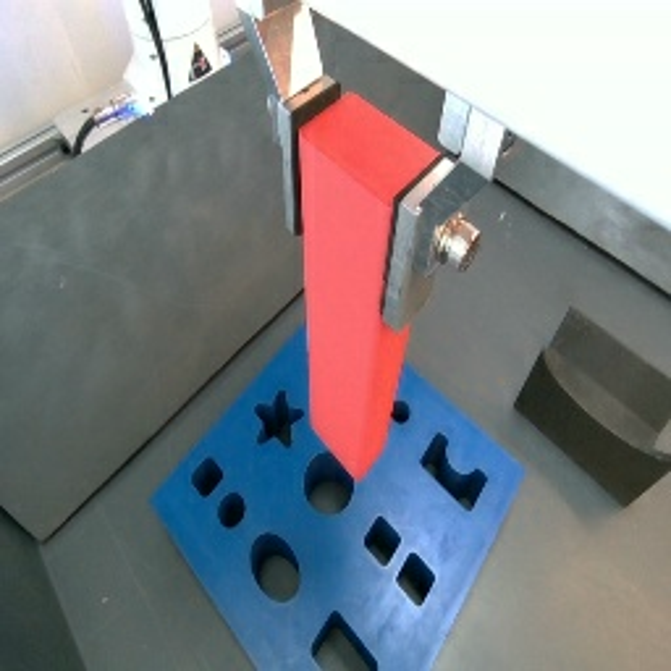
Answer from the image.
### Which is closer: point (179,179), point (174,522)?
point (174,522)

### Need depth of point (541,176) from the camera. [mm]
559

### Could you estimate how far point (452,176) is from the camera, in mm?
104

